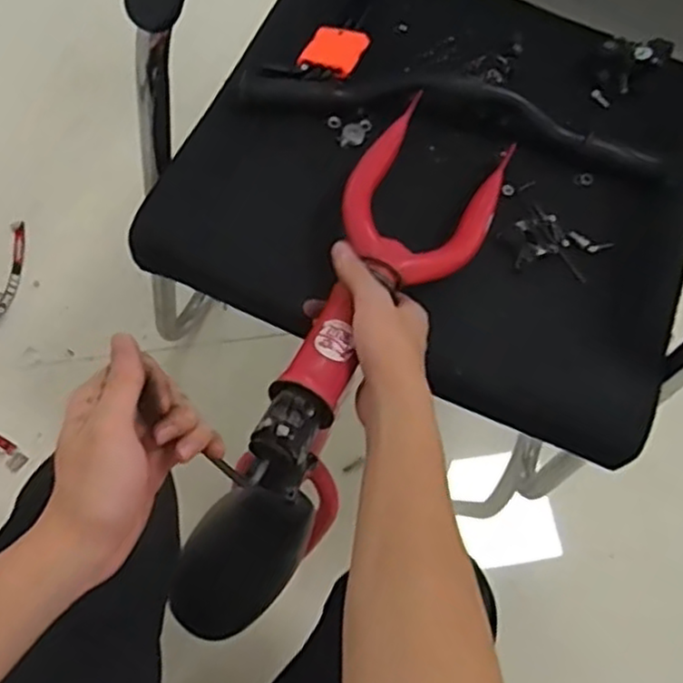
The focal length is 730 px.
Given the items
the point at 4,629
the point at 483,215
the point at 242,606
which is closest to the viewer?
the point at 4,629

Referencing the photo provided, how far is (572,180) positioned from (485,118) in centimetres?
9.9

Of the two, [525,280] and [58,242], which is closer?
[525,280]

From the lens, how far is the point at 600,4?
1.412 metres

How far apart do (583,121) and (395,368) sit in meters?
0.360

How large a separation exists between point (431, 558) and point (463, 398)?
26.4 centimetres

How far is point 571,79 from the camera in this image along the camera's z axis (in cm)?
74.6

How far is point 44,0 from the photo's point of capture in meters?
1.309

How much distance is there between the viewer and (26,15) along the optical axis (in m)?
1.284

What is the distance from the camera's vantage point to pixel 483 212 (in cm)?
62.3

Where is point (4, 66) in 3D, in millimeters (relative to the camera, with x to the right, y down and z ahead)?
(-575, -468, 1201)

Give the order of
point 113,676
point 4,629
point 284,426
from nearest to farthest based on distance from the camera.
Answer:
point 4,629
point 284,426
point 113,676

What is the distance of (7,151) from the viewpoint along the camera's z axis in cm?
113.2

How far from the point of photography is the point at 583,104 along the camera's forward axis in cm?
71.0

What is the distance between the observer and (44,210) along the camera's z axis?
1110mm

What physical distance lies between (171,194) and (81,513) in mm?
373

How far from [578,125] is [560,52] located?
0.370 feet

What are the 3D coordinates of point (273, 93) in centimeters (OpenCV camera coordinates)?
(-6.2, -22.5, 65.5)

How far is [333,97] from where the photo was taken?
2.181 ft

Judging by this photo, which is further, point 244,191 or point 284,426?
point 244,191

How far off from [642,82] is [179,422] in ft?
1.919

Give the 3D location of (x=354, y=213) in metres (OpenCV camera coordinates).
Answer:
(0.010, -0.103, 0.586)

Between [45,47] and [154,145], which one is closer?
[154,145]
